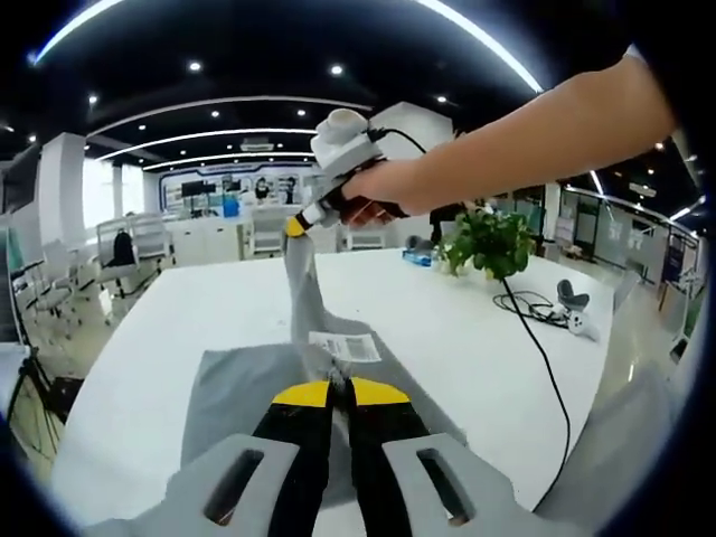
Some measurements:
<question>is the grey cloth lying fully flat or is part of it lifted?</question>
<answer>partly lifted</answer>
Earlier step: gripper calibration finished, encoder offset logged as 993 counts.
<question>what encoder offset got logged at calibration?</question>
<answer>993 counts</answer>
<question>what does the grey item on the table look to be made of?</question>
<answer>It looks like soft fabric.</answer>
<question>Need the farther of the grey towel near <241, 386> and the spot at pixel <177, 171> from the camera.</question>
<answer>the spot at pixel <177, 171></answer>
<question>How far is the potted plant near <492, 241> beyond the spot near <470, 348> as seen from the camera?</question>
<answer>25.3 cm</answer>
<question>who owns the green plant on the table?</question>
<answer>can't tell from the photo</answer>
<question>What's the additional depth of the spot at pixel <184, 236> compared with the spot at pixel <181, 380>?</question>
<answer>188.2 cm</answer>
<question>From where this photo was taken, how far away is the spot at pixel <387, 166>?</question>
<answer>23.7 cm</answer>
